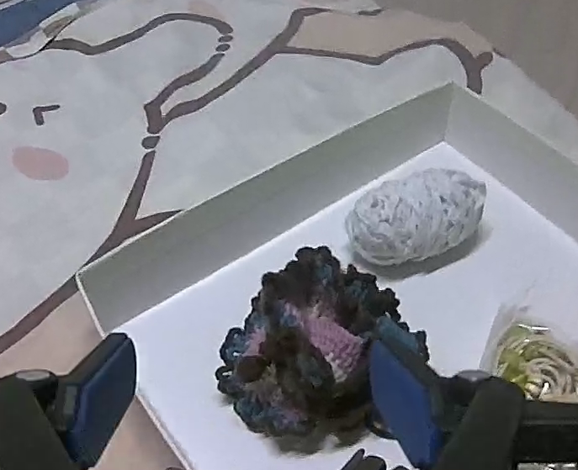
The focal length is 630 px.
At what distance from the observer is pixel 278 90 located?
456 millimetres

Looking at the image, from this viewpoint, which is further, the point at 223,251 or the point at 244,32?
the point at 244,32

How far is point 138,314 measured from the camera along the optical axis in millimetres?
325

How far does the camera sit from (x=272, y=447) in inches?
11.13

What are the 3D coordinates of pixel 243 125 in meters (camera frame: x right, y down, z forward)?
(-0.031, -0.075, 0.430)

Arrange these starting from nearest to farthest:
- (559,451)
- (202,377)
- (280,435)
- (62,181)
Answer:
(559,451) < (280,435) < (202,377) < (62,181)

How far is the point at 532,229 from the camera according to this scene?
372 millimetres

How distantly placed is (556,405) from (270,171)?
25.6 cm

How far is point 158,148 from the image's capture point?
16.39 inches

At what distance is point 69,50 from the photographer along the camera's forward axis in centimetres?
48.0

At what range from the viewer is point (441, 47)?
18.35 inches

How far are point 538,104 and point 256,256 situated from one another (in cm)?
25.0

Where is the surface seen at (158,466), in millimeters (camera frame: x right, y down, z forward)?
(-59, 107, 271)

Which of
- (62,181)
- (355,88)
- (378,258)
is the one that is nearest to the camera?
(378,258)

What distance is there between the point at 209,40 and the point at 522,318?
32.9 cm

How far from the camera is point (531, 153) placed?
36.7cm

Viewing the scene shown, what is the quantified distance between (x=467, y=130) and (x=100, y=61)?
287 mm

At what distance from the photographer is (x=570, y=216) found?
1.188 ft

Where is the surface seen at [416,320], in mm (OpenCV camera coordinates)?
(69, 46, 330)

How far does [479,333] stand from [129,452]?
189 millimetres

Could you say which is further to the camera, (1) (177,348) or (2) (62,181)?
(2) (62,181)

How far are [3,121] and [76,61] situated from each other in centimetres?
8.2

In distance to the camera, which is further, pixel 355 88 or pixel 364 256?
pixel 355 88
